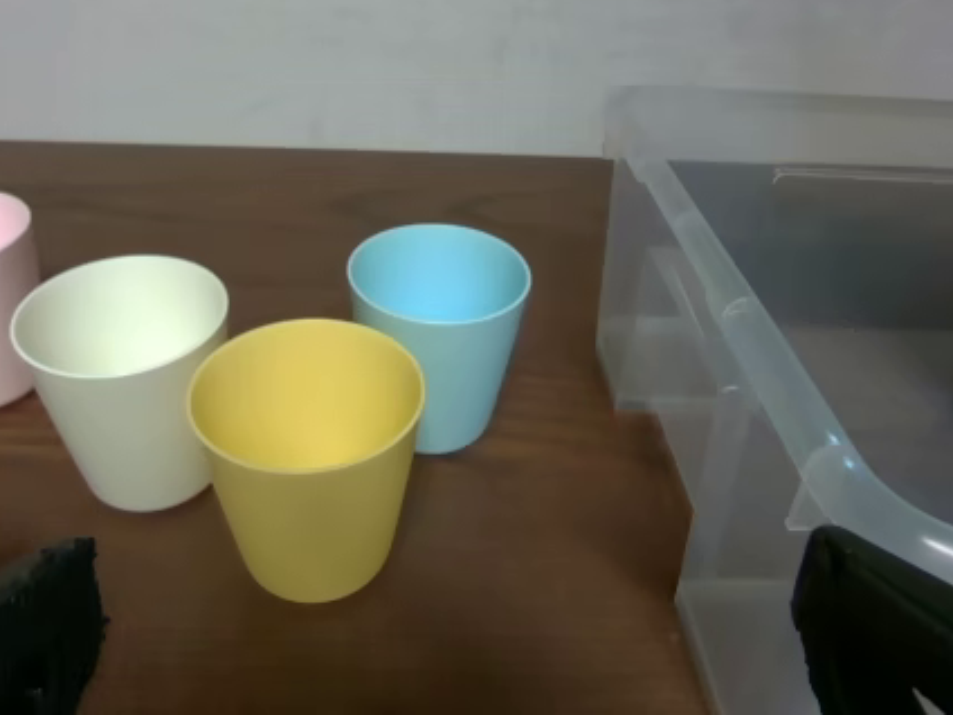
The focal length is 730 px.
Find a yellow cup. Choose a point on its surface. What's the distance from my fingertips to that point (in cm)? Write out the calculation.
Where the fingertips would meet: at (427, 570), depth: about 9.5 cm
Yellow cup: at (306, 392), depth: about 27.9 cm
Forward = object depth - fingertip depth = 27.9 - 9.5 = 18.4 cm
Right of the fingertips: about -4.8 cm
Down from the fingertips: about -0.3 cm
Distance = sqrt(forward^2 + right^2 + down^2) = sqrt(18.4^2 + (-4.8)^2 + (-0.3)^2) = 19.0 cm
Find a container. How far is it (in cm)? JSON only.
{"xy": [826, 216], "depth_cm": 37.5}
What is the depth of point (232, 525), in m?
0.249
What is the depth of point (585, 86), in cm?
57.8
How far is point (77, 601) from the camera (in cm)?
9.0
